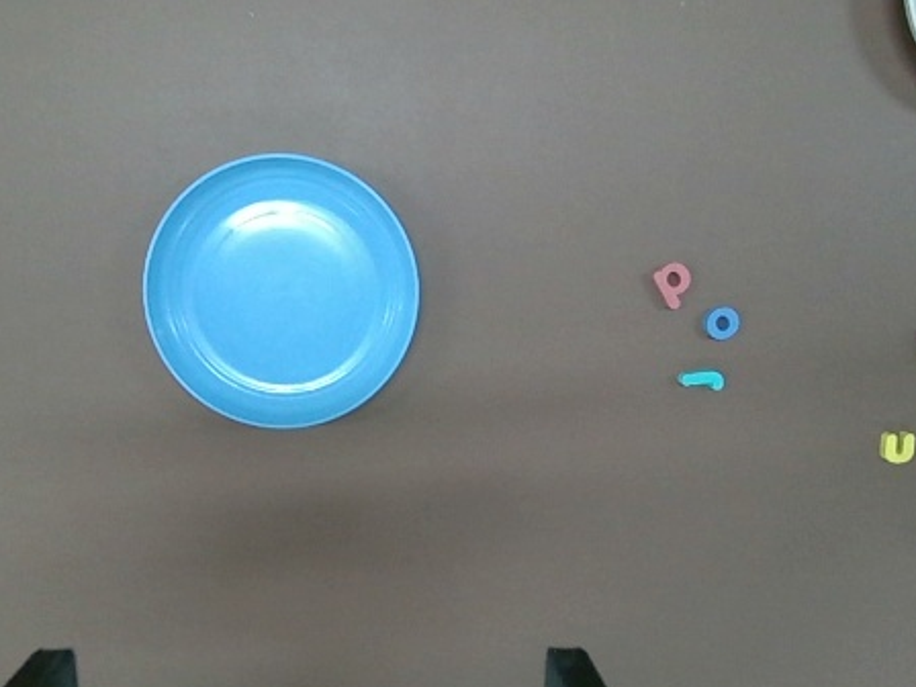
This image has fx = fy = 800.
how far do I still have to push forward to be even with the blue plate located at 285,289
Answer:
The blue plate located at 285,289 is 43.2 cm ahead.
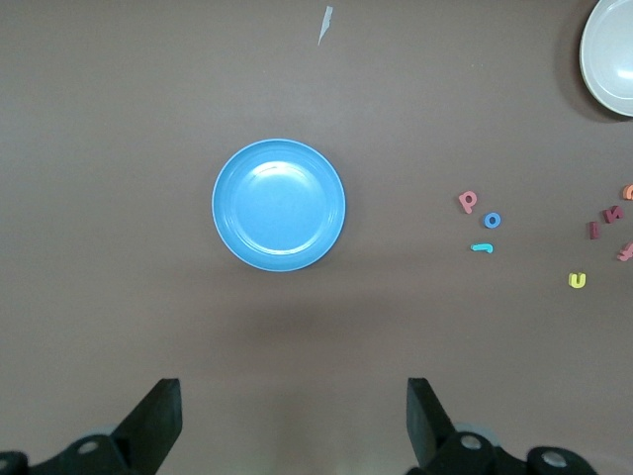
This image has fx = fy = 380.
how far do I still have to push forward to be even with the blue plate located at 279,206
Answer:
The blue plate located at 279,206 is 43.3 cm ahead.
